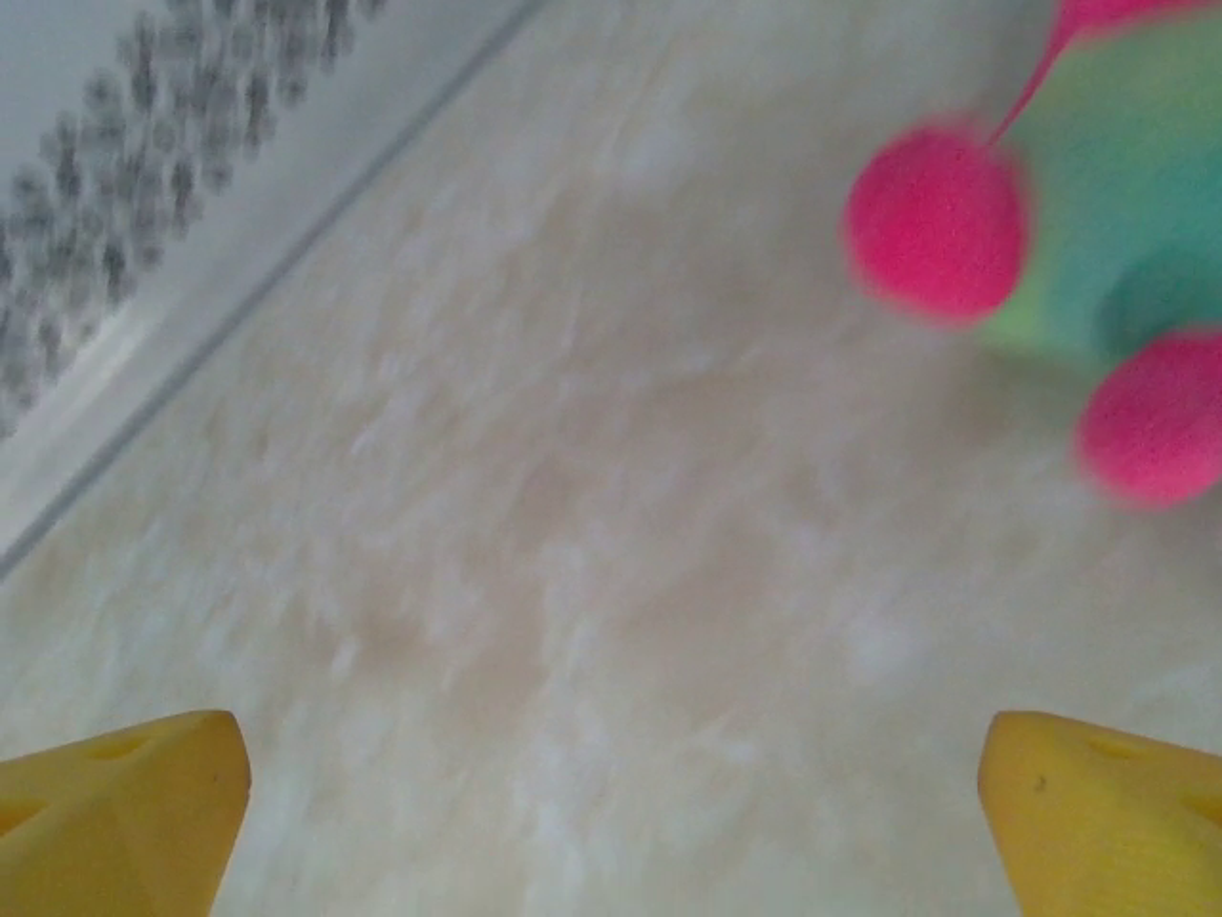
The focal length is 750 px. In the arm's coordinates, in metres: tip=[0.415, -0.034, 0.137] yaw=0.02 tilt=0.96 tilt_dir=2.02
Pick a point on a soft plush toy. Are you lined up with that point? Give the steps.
Soft plush toy: pixel (1117, 172)
Spot straight below the gripper: (863, 761)
Offset right in the picture ≈ 0.079 m
Offset up in the picture ≈ 0.106 m
Picture right, in the arm's axes = (cos(yaw), sin(yaw)) = (cos(0.02), sin(0.02)) = (1.000, 0.020)
Picture up, in the arm's axes = (-sin(yaw), cos(yaw)) = (-0.020, 1.000)
Move = offset right × picture right + offset up × picture up = 0.079 × (1.000, 0.020) + 0.106 × (-0.020, 1.000) = (0.077, 0.108) m
Target = tip + move = (0.415, -0.034) + (0.077, 0.108) = (0.492, 0.074) m
Length of the move = √(0.077² + 0.108²) = 0.133 m
Lined up (within 0.02 m)? 0.133 ≥ 0.02, so no
